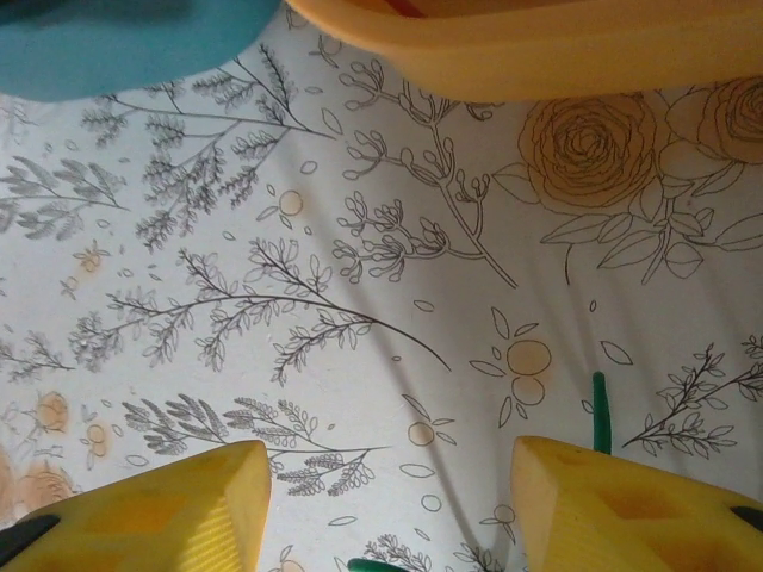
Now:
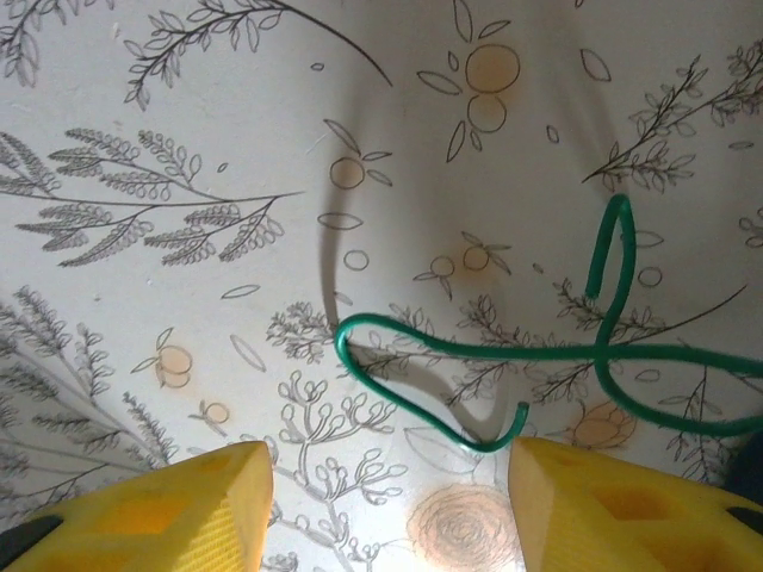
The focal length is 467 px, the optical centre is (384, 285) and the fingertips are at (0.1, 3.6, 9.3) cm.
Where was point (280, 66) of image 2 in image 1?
[371, 358]
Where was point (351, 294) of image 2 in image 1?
[428, 531]
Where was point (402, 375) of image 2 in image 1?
out of view
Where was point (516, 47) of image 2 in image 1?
[546, 341]
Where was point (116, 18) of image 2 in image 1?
[269, 331]
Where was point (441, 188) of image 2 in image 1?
[496, 448]
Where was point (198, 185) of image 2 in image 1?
[315, 438]
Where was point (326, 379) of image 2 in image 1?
out of view
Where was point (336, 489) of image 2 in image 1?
out of view
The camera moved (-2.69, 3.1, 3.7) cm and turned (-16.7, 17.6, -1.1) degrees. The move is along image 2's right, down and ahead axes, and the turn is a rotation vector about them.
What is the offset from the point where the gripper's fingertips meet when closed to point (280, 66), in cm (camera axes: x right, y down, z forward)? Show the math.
Same point in image 1: (371, 358)
Lens distortion: small
With the camera's turn undone = (371, 358) rotated by (16.7, -17.6, 1.1) degrees = (220, 218)
Shift in y = 218 - 66 = 152 px
Pixels from centre = 218 - 285 = -67 px
Depth = (focal length · move down - pixels from centre · move ahead) / shift = (467 · 3.1 - (-67) · 3.7) / 152 = (1447.7 - (-247.9)) / 152 = 1695.6 / 152 = 11.2 cm
Right of the camera = (x - centre x) · depth / focal length = (280 - 384) · 11.2 / 467 = -2.5 cm
Down from the camera = (y - centre y) · depth / focal length = (66 - 285) · 11.2 / 467 = -5.3 cm
From the fingertips = (right, down, depth) - fingertips = (-2.5, -5.3, 11.2) - (0.1, 3.6, 9.3) = (-2.6, -8.9, 1.9) cm
Between the fingers? no
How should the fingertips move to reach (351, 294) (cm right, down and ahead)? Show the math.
Same point in image 1: (428, 531)
Lens distortion: small
With the camera's turn undone = (428, 531) rotated by (16.7, -17.6, 1.1) degrees = (282, 378)
Shift in y = 378 - 294 = 84 px
Pixels from centre = 378 - 285 = 93 px
Depth = (focal length · move down - pixels from centre · move ahead) / shift = (467 · 3.1 - 93 · 3.7) / 84 = (1447.7 - 344.1) / 84 = 1103.6 / 84 = 13.1 cm
Right of the camera = (x - centre x) · depth / focal length = (351 - 384) · 13.1 / 467 = -0.9 cm
Down from the camera = (y - centre y) · depth / focal length = (294 - 285) · 13.1 / 467 = 0.3 cm
From the fingertips = (right, down, depth) - fingertips = (-0.9, 0.3, 13.1) - (0.1, 3.6, 9.3) = (-1.0, -3.3, 3.8) cm
Between the fingers? no
